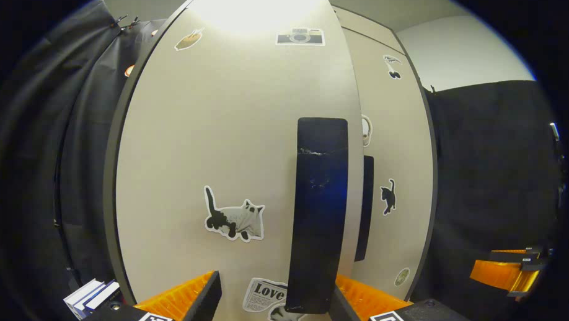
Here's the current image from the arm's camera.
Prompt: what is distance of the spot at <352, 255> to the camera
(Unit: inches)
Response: Approximately 4.7 inches.

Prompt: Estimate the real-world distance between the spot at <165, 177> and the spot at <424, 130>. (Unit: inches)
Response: Roughly 16.3 inches.

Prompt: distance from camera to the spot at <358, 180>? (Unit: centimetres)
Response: Looks like 13.0 centimetres.

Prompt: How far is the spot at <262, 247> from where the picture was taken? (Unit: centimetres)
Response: That's 13.1 centimetres.

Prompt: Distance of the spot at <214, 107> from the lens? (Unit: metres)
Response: About 0.153 metres from the camera.

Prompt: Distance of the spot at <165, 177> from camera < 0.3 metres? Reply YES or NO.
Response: YES.

